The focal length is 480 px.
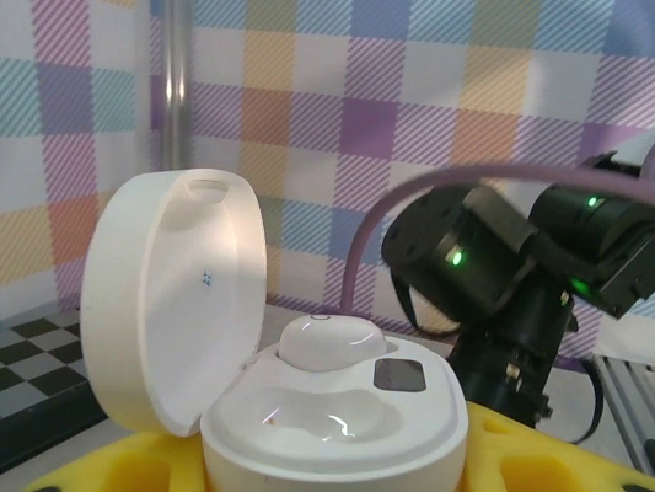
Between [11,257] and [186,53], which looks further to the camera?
[186,53]

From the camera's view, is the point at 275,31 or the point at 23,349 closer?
the point at 23,349

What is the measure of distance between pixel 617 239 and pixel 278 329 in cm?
52.8

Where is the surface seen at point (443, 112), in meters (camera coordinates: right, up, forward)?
(0.173, 0.199, 0.721)

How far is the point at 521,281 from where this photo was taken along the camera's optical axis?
0.922 ft

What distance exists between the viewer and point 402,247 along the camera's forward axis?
26.8cm

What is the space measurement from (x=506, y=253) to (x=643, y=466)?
1.310 feet

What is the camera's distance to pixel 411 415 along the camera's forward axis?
0.066 m

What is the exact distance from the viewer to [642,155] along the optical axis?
290 mm

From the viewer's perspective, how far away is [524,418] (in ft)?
0.850

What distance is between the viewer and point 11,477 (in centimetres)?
40.7

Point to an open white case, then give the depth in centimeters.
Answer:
[336,432], 6.6 centimeters

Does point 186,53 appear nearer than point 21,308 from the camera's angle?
No

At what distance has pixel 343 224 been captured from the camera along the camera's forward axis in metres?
0.811

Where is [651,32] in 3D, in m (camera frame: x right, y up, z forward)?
(0.422, 0.277, 0.619)

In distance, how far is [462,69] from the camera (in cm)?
69.8

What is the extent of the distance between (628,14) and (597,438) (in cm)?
53.4
